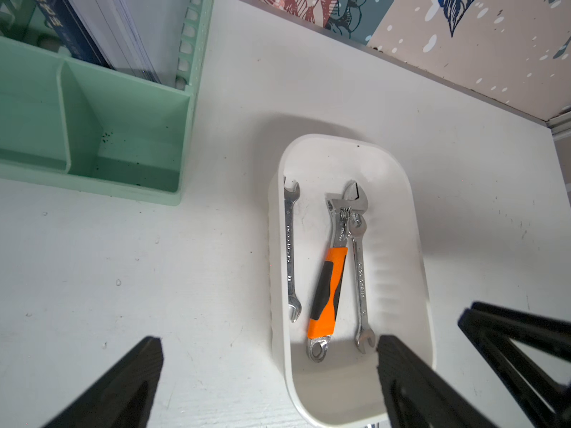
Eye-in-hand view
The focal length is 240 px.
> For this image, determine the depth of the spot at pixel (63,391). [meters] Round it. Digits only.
0.18
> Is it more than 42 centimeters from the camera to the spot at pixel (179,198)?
No
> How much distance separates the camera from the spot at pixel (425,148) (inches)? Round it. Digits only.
17
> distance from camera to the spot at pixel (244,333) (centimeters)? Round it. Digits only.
25
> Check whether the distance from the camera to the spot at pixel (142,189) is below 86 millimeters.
No
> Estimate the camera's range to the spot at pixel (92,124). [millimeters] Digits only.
205
